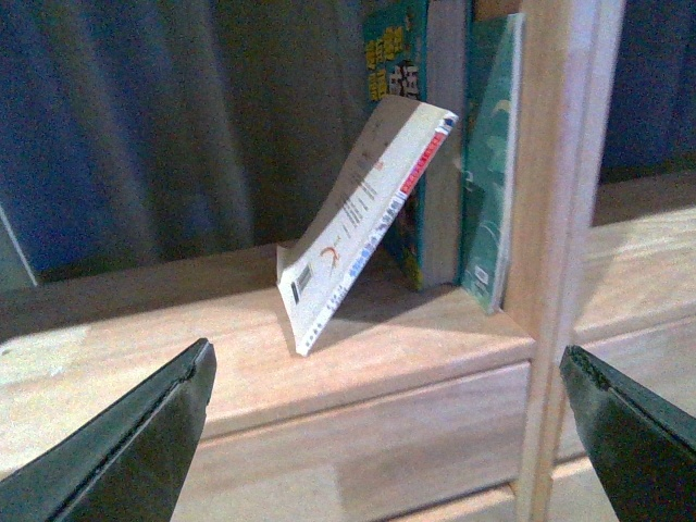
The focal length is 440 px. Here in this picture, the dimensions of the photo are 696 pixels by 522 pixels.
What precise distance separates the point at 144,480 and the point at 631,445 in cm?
8.8

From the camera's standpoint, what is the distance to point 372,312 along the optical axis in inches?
15.16

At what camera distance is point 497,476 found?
386mm

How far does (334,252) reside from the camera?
35.0 centimetres

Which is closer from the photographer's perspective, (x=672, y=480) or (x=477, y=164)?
(x=672, y=480)

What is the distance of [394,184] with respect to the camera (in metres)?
0.30

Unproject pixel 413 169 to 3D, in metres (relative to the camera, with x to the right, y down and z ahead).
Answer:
(0.043, -0.064, 0.284)

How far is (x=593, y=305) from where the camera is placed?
1.194ft

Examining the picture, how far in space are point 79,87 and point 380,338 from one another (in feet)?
1.47

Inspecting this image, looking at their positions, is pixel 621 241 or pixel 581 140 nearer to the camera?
pixel 581 140

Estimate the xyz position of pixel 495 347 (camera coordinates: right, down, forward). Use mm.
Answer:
(111, 60, 325)

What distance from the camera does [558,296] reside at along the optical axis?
12.46 inches

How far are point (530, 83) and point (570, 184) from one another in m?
0.07

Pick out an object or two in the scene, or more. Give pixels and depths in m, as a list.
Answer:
- paperback (363, 218): 0.326 m
- teal books (489, 195): 0.335 m

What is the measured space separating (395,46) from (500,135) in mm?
137

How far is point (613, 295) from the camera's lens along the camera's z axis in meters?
0.38

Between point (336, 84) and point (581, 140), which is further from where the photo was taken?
point (336, 84)

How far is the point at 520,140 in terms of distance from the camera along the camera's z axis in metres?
0.30
